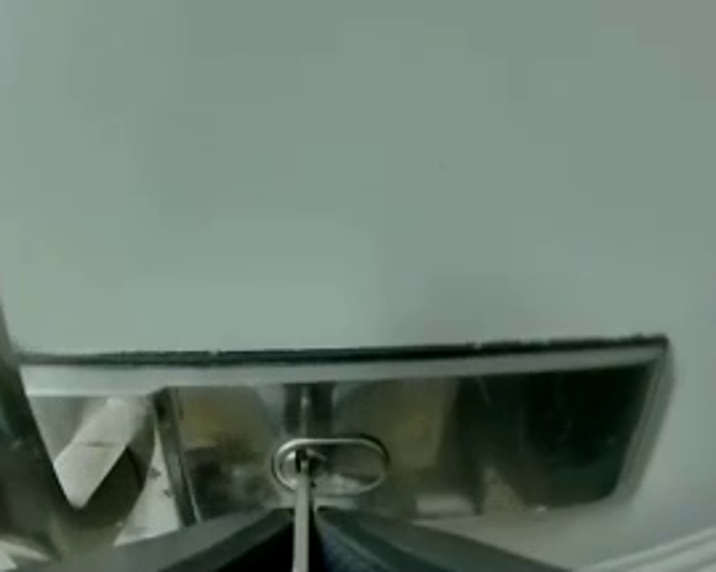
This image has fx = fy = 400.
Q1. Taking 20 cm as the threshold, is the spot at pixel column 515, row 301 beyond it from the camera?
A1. nope

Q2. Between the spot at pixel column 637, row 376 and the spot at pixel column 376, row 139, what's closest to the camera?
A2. Should be the spot at pixel column 376, row 139.

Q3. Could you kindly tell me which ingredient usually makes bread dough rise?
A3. Yeast

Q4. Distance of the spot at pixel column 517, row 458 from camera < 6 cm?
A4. nope

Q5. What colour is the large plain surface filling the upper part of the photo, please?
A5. Pale greyish green

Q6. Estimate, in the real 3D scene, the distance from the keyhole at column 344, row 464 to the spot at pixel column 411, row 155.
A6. I'd say 9.9 cm.

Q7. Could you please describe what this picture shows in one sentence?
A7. A gripper with dark fingers points a thin metal rod at an oval fitting on a shiny metallic strip, below a large, plain grey-green surface.

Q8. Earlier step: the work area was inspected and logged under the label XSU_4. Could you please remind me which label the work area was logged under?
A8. The work area was logged under the label XSU_4.

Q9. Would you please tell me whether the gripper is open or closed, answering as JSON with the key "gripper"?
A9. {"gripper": "closed"}

